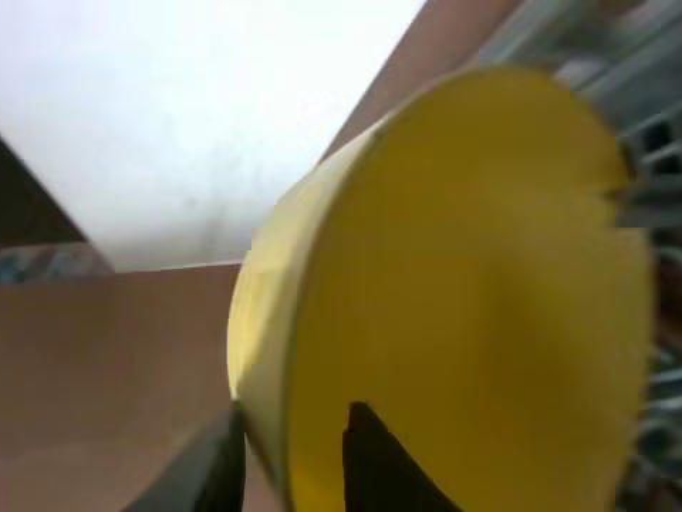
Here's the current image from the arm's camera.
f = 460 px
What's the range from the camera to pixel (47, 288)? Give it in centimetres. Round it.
Its depth is about 105 cm.
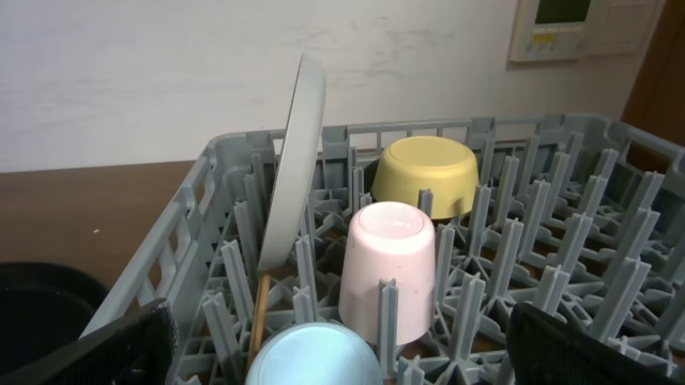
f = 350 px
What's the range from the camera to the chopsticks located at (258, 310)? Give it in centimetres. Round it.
Its depth is about 29 cm.
